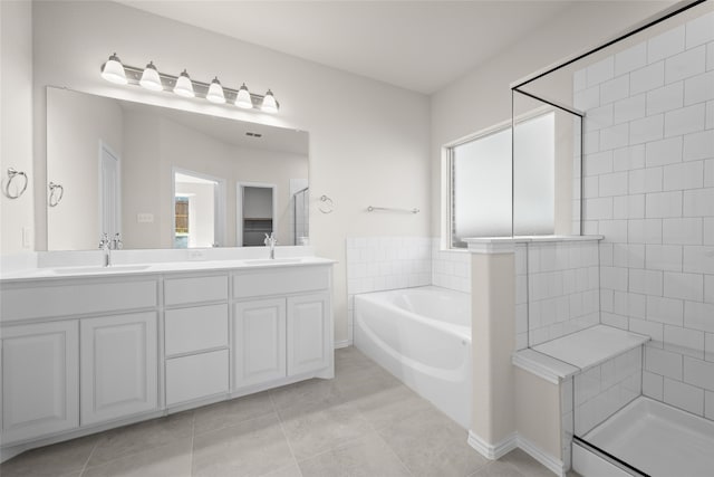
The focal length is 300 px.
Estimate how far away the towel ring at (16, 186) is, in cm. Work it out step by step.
Edge pixels: (13, 168), (13, 199)
Physical span: about 17.3 cm
Span in the image = 199 - 168 = 31 px
Depth = focal length * physical span / span in the image = 300 * 17.3 / 31 = 167.4 cm
